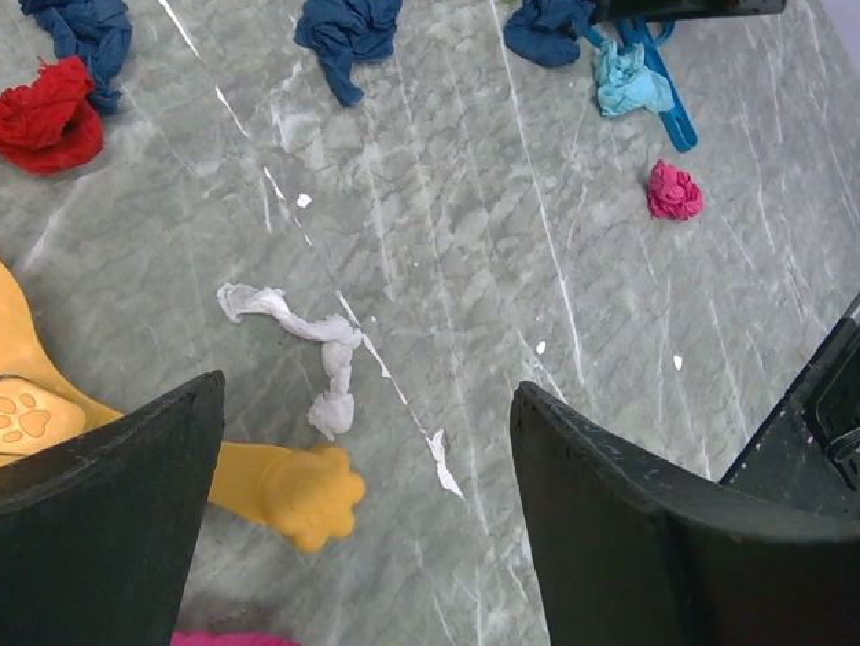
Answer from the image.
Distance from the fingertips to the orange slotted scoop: ten centimetres.
